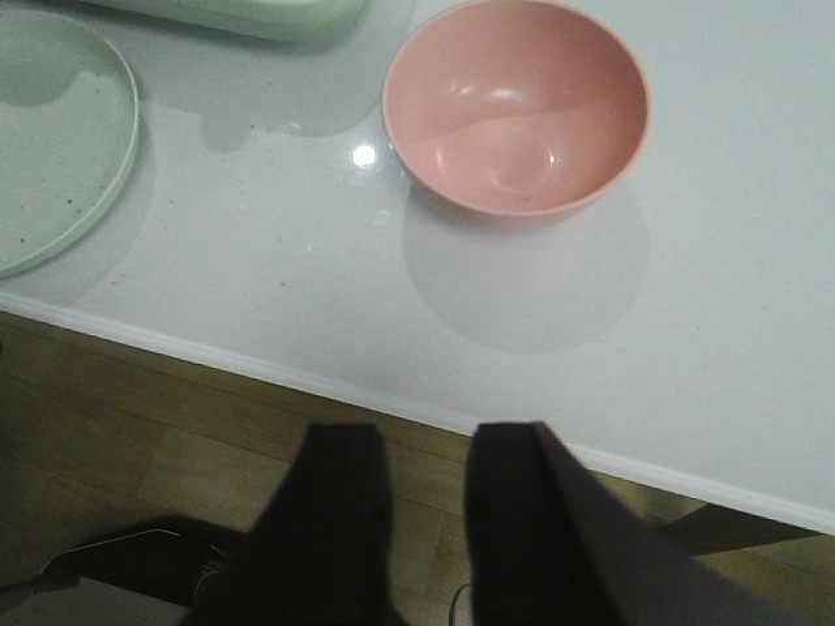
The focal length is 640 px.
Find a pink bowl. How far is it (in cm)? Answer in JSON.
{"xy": [517, 103], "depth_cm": 37.4}
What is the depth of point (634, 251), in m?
0.354
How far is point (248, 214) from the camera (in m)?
0.368
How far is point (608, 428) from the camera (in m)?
0.318
